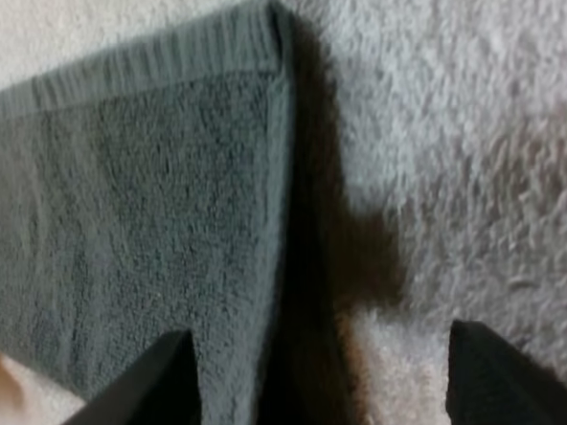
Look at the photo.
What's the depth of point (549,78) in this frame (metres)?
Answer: Roughly 0.100 m from the viewpoint.
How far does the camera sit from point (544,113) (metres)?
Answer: 0.102 m, roughly.
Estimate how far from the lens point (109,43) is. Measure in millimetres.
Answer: It's roughly 209 mm from the lens.
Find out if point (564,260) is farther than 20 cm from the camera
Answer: no
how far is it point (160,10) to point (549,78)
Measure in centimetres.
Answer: roughly 12.3 cm
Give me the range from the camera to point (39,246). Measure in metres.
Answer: Estimated at 0.296 m.
